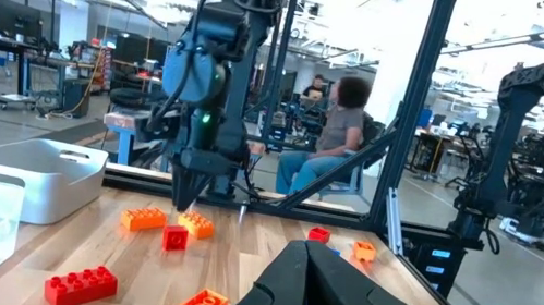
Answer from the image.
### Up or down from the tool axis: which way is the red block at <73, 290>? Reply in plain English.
For pointing at the red block at <73, 290>, the required vertical shift in the gripper's own frame is down.

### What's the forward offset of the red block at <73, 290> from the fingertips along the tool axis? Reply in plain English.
Depth-wise, along the approach, the red block at <73, 290> lies in front of the fingers by 0.215 metres.

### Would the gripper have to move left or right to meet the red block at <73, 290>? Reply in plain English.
The side of the gripper that the red block at <73, 290> is on is the left.

